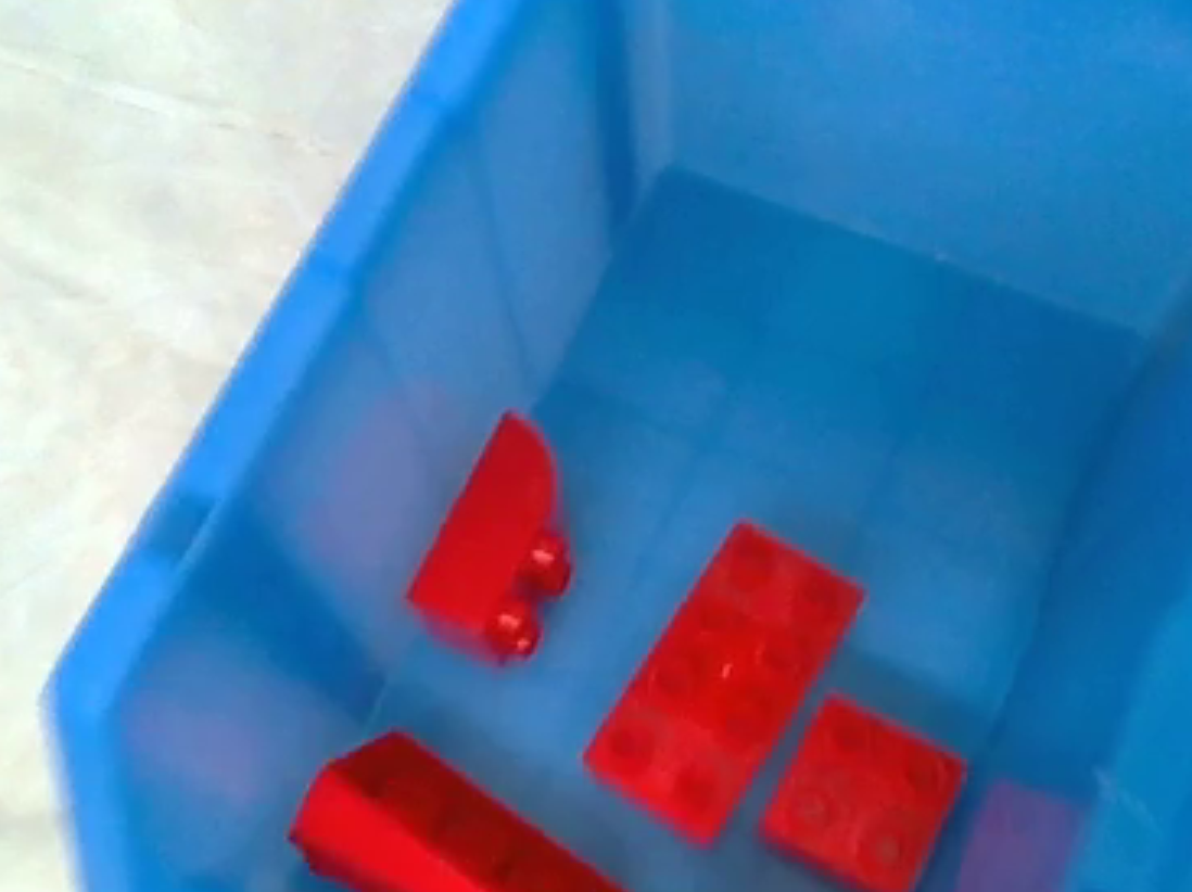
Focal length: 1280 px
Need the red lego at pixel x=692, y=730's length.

It measures roughly 0.063 m.

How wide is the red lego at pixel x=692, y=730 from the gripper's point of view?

Maybe 0.030 m.

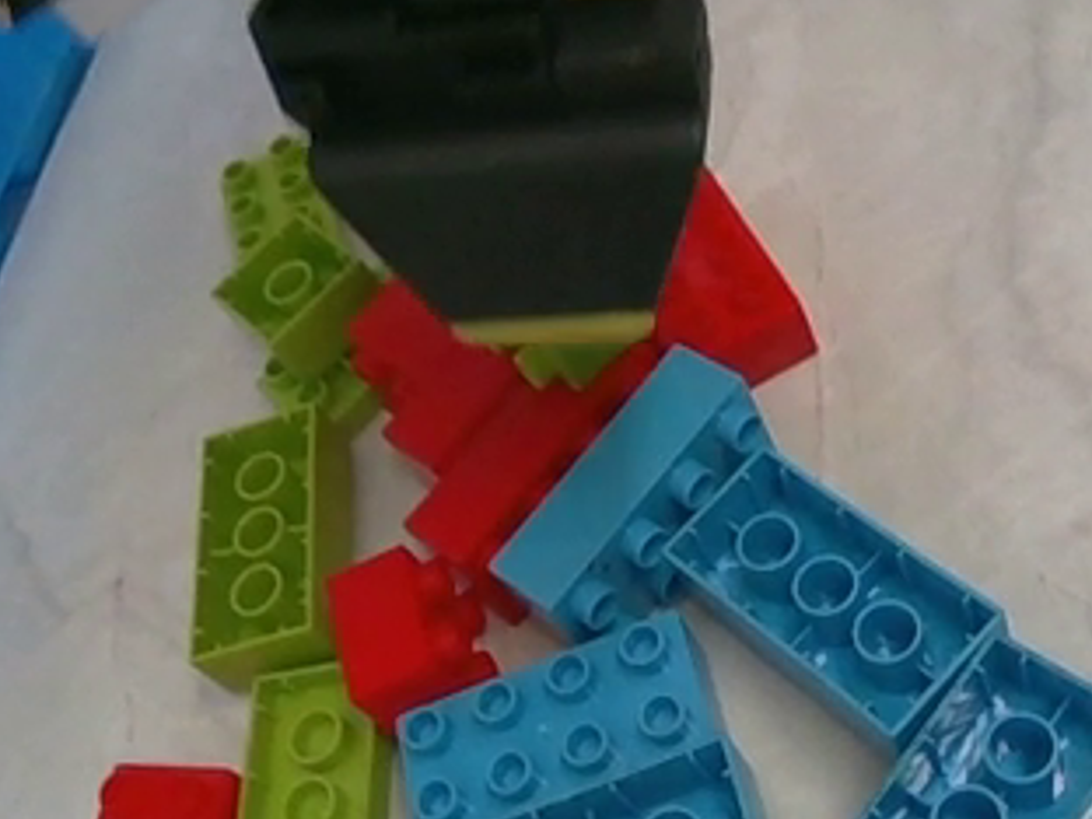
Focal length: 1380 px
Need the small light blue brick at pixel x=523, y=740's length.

It measures roughly 0.063 m.

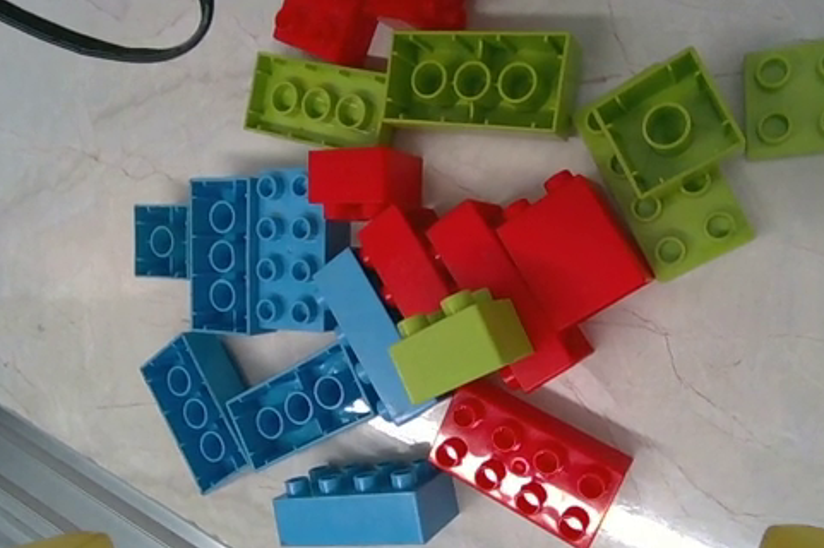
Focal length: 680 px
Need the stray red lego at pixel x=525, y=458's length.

It measures roughly 0.062 m.

